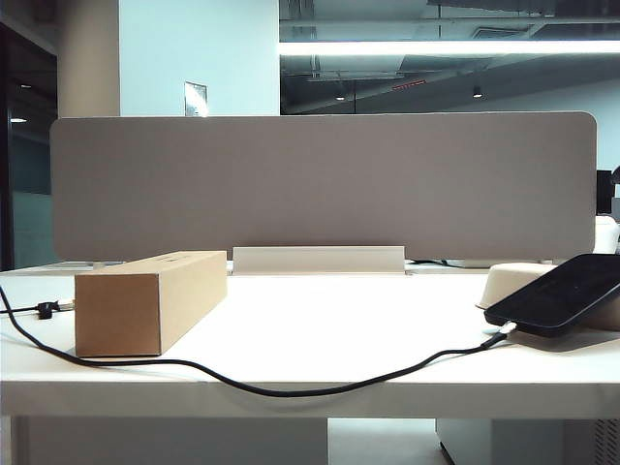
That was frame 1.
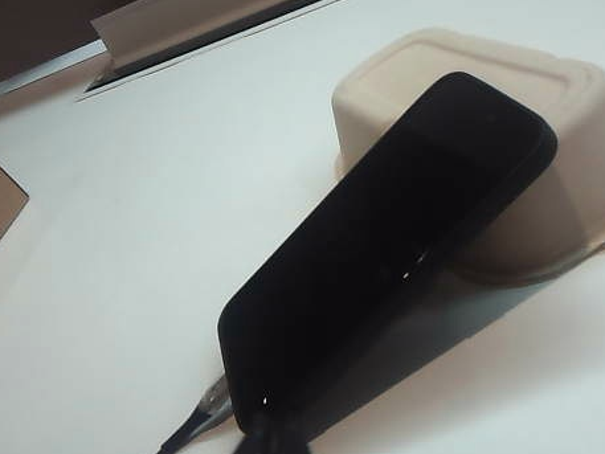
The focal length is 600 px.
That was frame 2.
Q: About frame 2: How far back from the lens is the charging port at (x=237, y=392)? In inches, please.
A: 10.0
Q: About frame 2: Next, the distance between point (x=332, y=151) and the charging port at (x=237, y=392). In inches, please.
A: 7.6
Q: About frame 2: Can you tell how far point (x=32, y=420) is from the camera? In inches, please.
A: 13.3
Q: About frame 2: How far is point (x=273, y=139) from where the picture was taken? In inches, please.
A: 17.7
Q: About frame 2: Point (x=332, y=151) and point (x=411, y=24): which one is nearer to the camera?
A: point (x=332, y=151)
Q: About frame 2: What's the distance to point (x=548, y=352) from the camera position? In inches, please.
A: 8.8
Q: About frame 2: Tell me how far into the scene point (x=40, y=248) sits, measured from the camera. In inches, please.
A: 19.4
